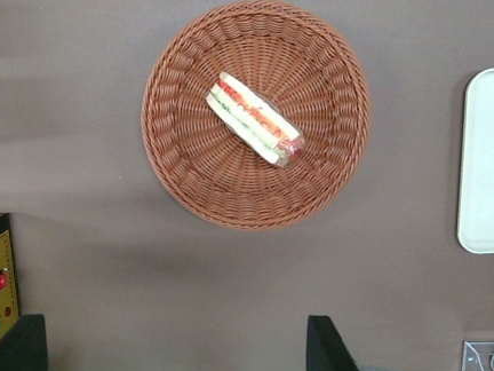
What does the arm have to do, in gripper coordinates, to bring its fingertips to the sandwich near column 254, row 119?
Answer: right: 6.3 centimetres, up: 6.2 centimetres, forward: 37.8 centimetres
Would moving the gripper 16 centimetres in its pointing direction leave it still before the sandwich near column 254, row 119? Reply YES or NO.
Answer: YES
